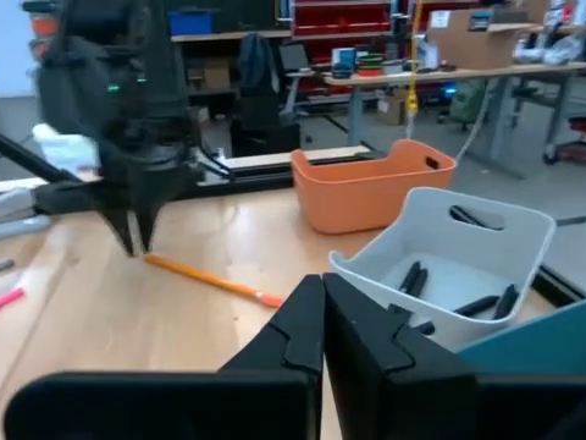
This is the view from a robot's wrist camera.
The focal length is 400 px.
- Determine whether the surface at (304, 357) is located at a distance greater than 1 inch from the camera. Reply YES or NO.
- YES
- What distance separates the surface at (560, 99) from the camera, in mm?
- 2946 millimeters
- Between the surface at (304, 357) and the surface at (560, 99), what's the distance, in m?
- 3.607 meters
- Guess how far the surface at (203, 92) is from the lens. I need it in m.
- 3.857 meters
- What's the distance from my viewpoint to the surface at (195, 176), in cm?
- 48.0 centimeters
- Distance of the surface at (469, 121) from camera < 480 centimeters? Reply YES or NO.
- YES
